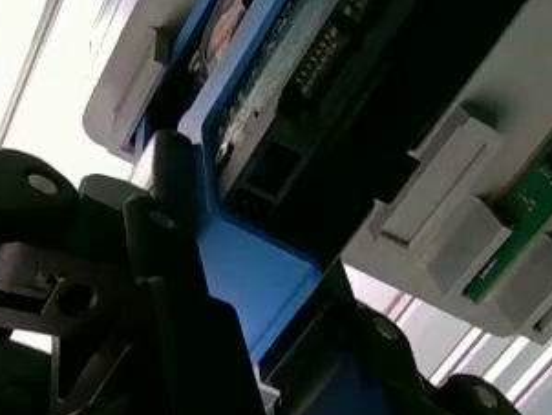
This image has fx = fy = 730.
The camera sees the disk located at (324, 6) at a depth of 115 mm.
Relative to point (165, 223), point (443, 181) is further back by 164 mm.
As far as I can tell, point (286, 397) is 125 mm from the camera.
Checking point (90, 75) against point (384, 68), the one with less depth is point (384, 68).
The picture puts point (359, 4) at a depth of 109 mm.
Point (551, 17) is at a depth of 260 mm.
